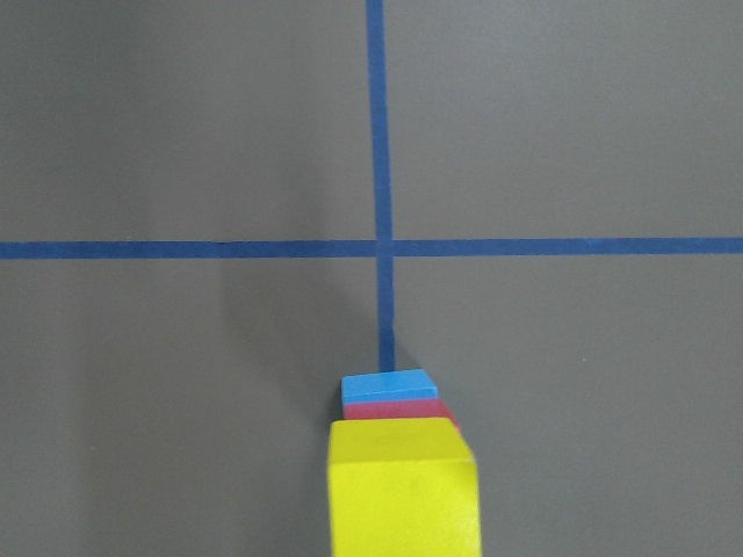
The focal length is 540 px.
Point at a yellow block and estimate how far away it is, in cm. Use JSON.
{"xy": [401, 475], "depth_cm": 18.5}
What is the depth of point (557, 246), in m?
0.321
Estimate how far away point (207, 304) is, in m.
0.313
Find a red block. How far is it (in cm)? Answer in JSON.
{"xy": [430, 406], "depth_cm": 26.4}
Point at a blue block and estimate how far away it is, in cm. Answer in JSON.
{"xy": [390, 385], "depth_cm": 28.4}
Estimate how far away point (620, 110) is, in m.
0.318
